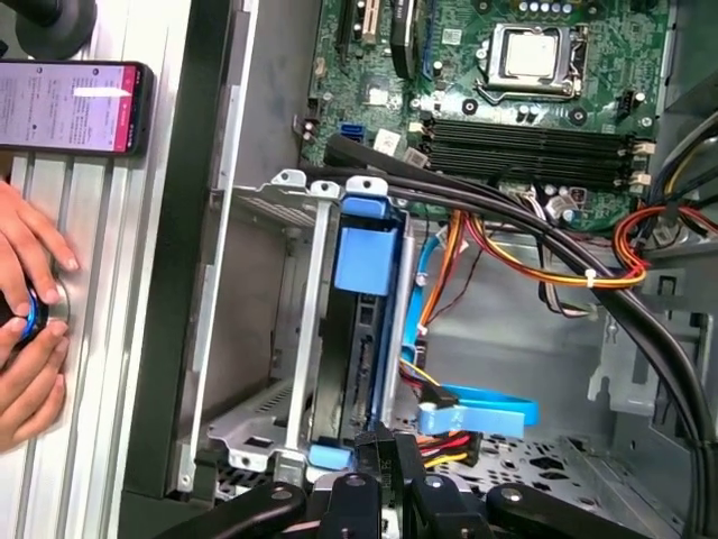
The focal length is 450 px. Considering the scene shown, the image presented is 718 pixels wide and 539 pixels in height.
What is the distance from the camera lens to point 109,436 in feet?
1.234

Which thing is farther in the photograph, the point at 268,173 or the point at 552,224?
the point at 268,173

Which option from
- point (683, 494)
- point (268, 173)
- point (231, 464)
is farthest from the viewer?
point (268, 173)

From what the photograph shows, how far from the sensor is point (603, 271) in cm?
23.3

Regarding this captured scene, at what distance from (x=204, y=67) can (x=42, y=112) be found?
298 millimetres

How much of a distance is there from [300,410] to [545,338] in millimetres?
211

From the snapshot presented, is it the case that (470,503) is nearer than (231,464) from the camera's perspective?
Yes

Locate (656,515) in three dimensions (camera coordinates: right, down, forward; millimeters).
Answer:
(151, 122, 223)

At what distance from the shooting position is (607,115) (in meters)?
0.307

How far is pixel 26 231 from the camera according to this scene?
1.188 feet

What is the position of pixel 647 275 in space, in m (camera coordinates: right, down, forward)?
(0.189, 0.000, 0.288)

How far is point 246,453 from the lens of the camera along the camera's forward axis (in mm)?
190

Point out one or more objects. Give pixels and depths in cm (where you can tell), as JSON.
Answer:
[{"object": "silver metal drive cage", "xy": [309, 326], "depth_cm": 19.2}, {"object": "disk", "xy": [357, 349], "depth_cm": 19.0}, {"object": "light blue flat data cable", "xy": [477, 410]}, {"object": "pink screen", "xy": [73, 107], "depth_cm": 37.7}]

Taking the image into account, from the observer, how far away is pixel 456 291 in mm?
336

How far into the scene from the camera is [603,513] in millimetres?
217

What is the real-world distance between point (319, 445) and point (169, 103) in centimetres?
32.6

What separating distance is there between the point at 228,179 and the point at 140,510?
141mm

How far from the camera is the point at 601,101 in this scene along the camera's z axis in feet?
1.012
